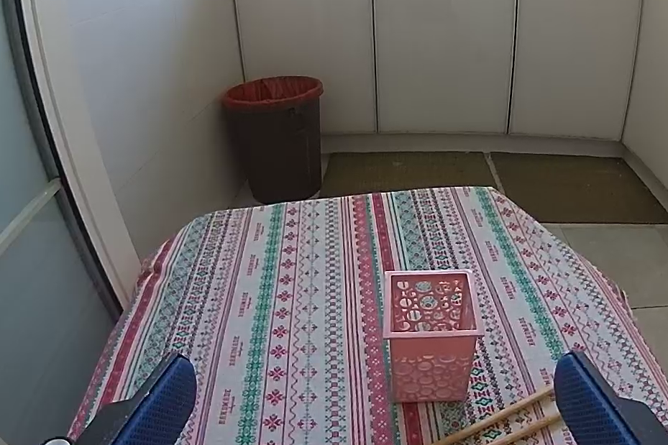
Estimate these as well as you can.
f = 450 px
Set the gripper width for the pink lattice holder: how wide is it?
About 0.075 meters
how far is the pink lattice holder located at [431, 308] from the wooden chopstick located at [535, 399] in real life
About 0.132 meters
how long the pink lattice holder in real life
About 0.118 meters
